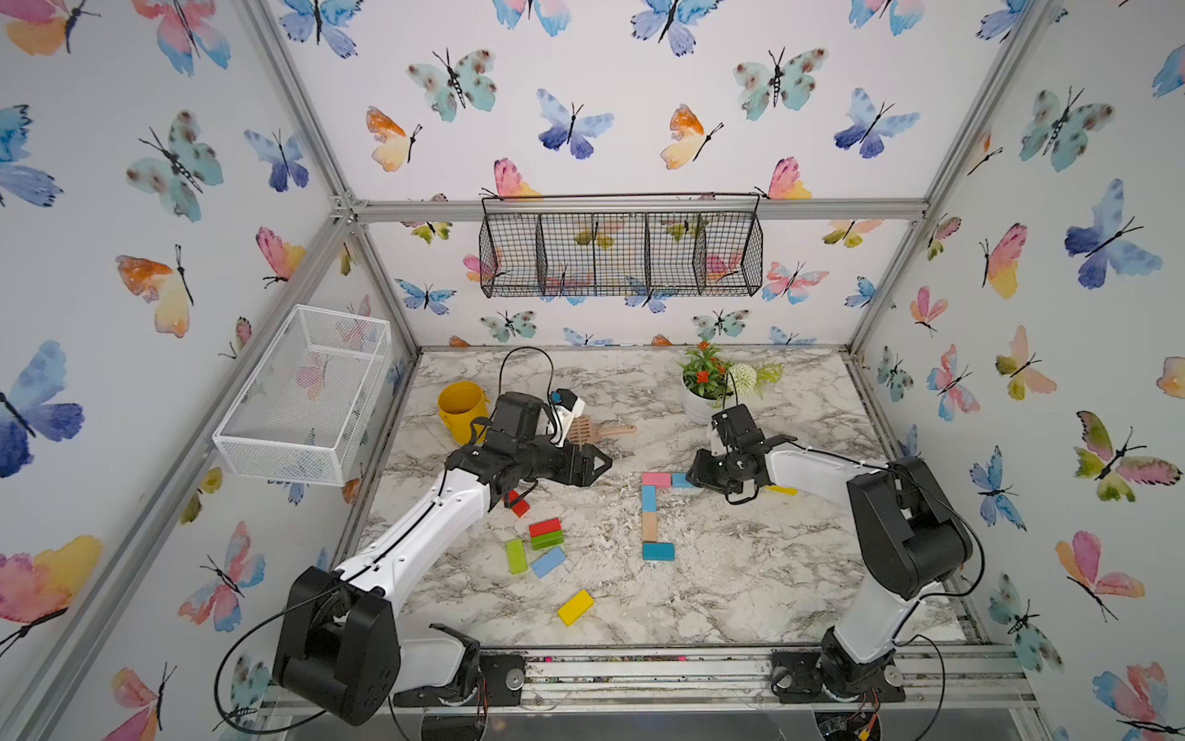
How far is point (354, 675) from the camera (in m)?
0.40
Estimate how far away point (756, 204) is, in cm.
92.8
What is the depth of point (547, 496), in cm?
97.0
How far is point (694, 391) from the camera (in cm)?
99.4
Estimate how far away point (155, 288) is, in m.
0.60
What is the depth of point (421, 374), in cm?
118.7
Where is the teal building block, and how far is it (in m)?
(652, 552), 0.896 m
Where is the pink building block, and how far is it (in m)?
(661, 480), 0.979 m
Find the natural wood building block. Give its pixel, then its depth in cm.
(650, 520), 92.3 cm
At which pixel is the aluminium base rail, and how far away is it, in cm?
(737, 680), 76.7 cm
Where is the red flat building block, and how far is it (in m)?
(548, 526), 0.925 m
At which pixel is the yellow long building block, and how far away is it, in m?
(573, 610), 0.824 m
